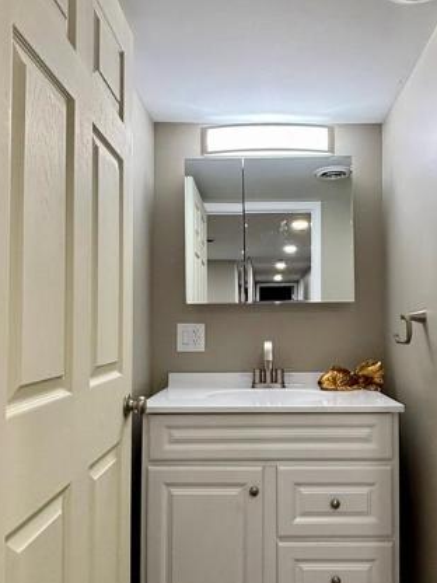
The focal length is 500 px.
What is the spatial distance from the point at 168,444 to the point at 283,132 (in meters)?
1.50

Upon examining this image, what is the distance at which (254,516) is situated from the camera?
5.65 ft

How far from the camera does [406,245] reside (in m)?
1.96

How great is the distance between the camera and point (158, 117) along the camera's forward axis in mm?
2385

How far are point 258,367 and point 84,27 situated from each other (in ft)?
5.38

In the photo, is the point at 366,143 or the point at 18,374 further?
the point at 366,143

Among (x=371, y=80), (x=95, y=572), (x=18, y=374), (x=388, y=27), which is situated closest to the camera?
(x=18, y=374)

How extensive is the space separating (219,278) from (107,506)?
1367 mm

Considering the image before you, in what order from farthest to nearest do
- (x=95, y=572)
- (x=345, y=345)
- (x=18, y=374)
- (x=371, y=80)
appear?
(x=345, y=345), (x=371, y=80), (x=95, y=572), (x=18, y=374)

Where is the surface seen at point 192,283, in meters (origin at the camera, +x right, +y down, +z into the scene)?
(-0.11, -0.03, 2.42)

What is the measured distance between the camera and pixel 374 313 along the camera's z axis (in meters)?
2.36

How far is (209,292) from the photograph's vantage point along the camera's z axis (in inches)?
95.0

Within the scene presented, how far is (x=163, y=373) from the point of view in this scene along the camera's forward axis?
7.92ft

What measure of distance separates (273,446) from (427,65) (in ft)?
4.64

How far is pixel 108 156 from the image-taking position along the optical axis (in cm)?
127

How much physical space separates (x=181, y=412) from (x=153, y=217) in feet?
3.46

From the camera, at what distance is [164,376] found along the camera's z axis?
95.1 inches

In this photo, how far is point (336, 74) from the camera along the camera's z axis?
1918mm

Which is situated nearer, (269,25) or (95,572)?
(95,572)

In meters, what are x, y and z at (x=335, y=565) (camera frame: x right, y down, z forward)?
(0.41, 0.96, 1.68)

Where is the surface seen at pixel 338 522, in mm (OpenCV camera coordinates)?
(423, 810, 1698)

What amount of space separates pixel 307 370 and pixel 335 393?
25cm

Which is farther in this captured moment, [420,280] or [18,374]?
[420,280]
